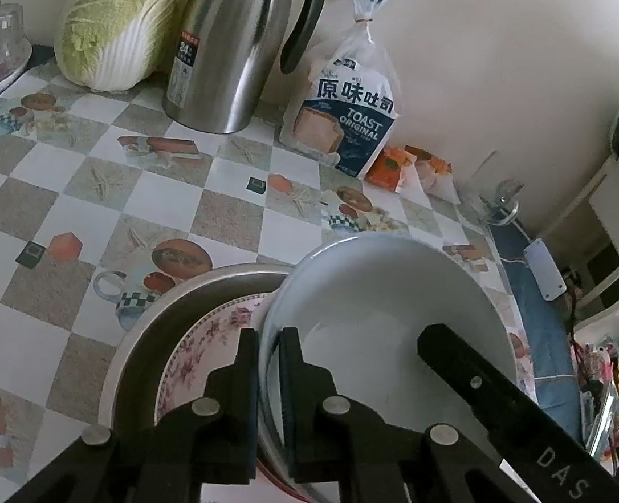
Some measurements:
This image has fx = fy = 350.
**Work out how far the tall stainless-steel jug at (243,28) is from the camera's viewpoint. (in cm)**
32.6

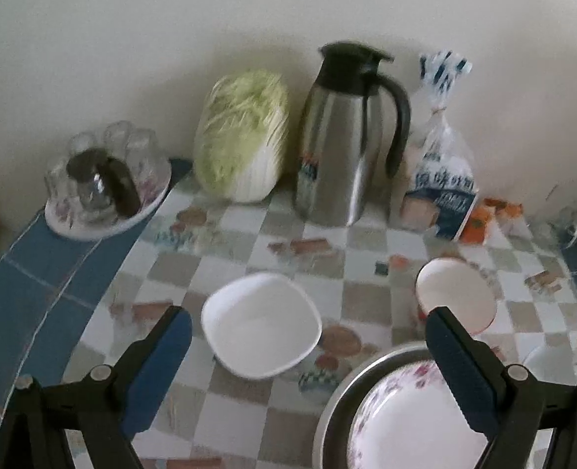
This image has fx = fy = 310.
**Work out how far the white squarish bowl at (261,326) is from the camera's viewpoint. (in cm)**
34.2

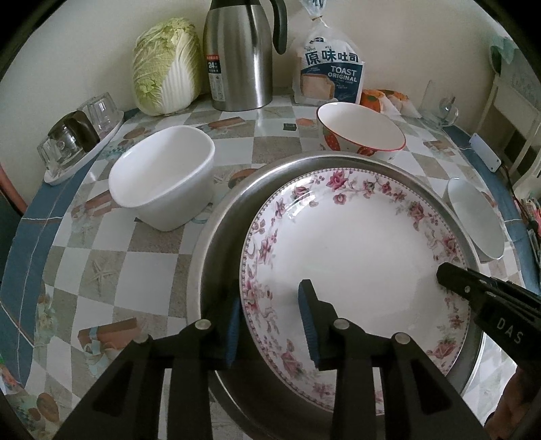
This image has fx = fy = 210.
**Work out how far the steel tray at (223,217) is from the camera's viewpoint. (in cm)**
13.0

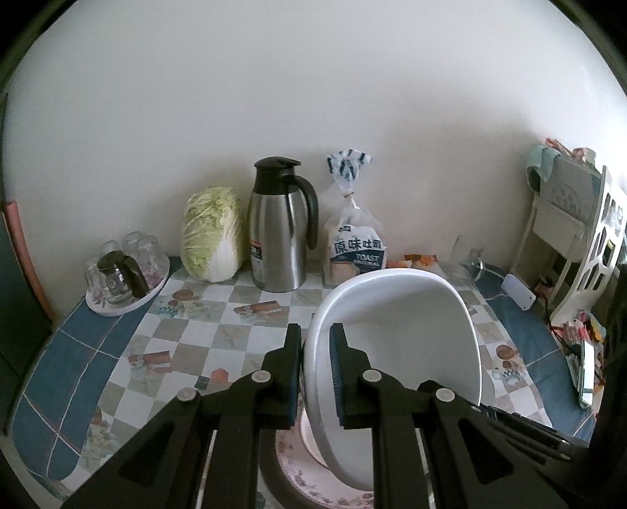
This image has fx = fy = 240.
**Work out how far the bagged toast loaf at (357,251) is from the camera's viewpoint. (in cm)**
48.2

